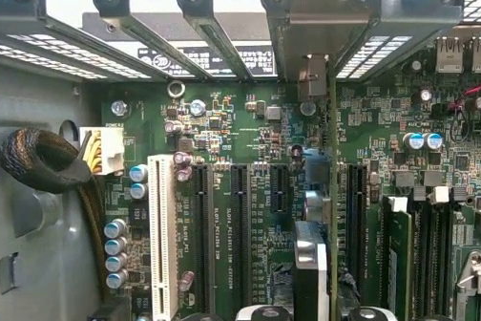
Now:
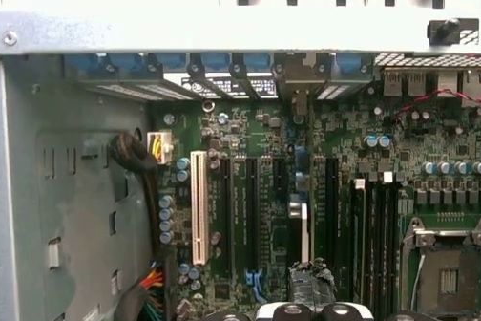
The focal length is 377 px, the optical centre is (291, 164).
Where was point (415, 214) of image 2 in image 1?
[476, 246]
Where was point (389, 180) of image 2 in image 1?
[444, 198]
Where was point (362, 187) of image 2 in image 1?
[403, 209]
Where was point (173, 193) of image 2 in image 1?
[126, 215]
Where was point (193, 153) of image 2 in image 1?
[151, 158]
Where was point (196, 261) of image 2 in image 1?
[157, 316]
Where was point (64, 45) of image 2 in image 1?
out of view
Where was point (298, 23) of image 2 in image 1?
out of view
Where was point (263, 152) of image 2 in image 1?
[257, 156]
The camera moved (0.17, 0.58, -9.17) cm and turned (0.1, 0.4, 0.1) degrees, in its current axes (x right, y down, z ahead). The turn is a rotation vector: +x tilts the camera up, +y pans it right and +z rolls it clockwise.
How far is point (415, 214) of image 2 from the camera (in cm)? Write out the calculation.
Match in image 1: (476, 246)
Lens distortion: small
Corrected for the turn = (476, 246) rotated by (-0.1, -0.4, -0.1) degrees = (473, 246)
Parallax in x = 473 − 415 = 58 px
Pixels from centre = 473 − 291 = 182 px
Depth = (focal length × move right − pixels from centre × move ahead) / parallax = (377 × 0.17 − 182 × (-9.17)) / 58 = (64.09 − (-1668.94)) / 58 = 1733.03 / 58 = 29.9 cm
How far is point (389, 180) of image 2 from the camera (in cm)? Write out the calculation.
Match in image 1: (444, 198)
Lens distortion: small
Corrected for the turn = (444, 198) rotated by (-0.1, -0.4, -0.1) degrees = (441, 198)
Parallax in x = 441 − 389 = 52 px
Pixels from centre = 441 − 291 = 150 px
Depth = (focal length × move right − pixels from centre × move ahead) / parallax = (377 × 0.17 − 150 × (-9.17)) / 52 = (64.09 − (-1375.5)) / 52 = 1439.59 / 52 = 27.7 cm
